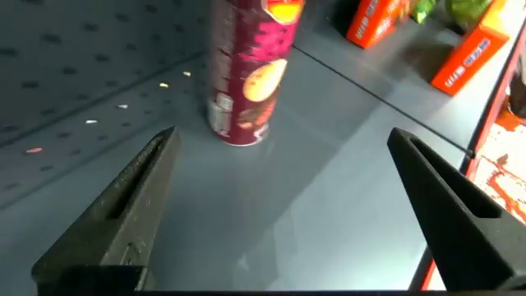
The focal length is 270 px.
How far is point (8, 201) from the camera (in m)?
0.20
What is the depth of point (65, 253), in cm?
6.7
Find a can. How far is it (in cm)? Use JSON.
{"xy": [255, 24], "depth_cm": 18.0}
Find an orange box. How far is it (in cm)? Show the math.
Location: (486, 38)
Edges: (463, 38), (488, 58)
Apparent size = sqrt((488 - 463)^2 + (58 - 38)^2) = 32 px
True size: about 4.1 cm
Distance = focal length * true size / apparent size = 270 * 4.1 / 32 = 34.6 cm
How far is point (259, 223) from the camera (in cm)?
22.9
